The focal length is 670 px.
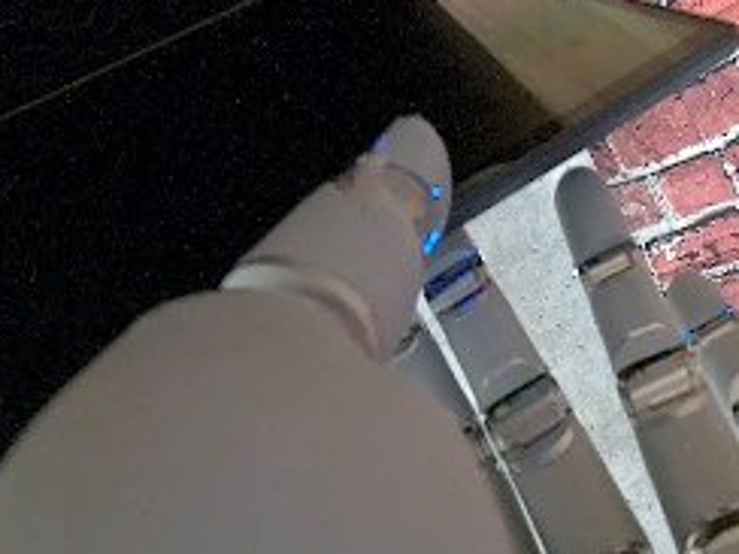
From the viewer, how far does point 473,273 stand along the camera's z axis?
0.478 ft

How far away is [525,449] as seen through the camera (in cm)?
12.5

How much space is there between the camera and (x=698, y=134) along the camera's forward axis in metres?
0.691

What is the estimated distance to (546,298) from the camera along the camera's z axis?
88.6 cm

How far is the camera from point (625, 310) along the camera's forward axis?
5.16 inches

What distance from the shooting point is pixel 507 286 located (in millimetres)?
871

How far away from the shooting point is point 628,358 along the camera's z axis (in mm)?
125

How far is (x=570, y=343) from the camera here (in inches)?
35.16
